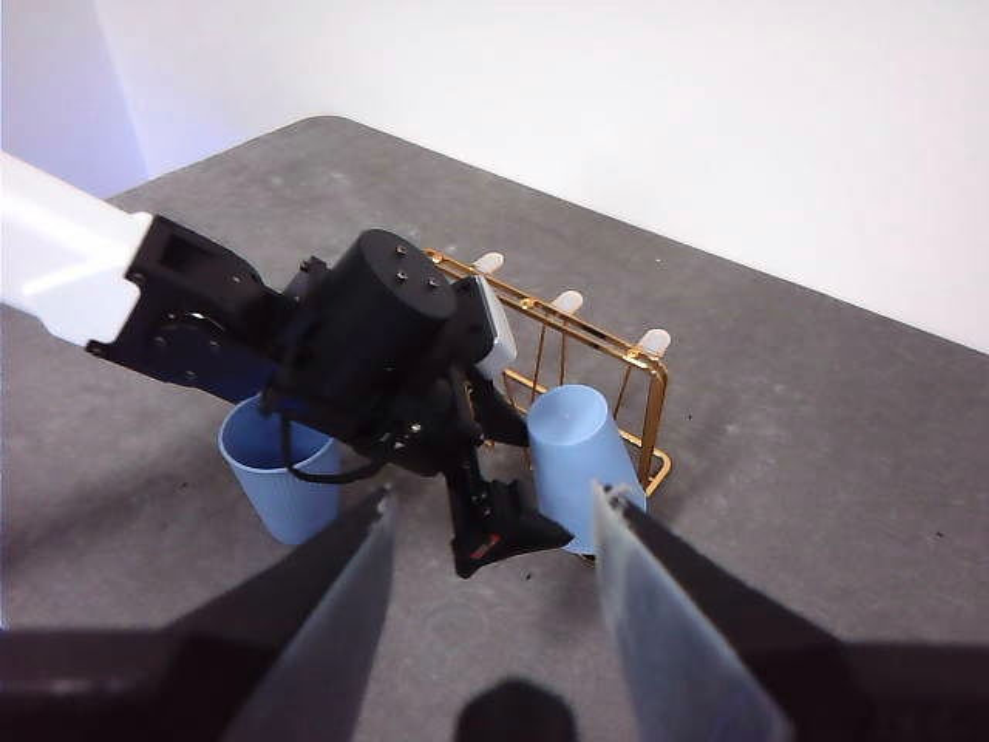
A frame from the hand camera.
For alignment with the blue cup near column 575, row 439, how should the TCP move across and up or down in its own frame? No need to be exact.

4 cm right / 10 cm down

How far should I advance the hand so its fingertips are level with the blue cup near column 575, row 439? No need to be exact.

22 cm

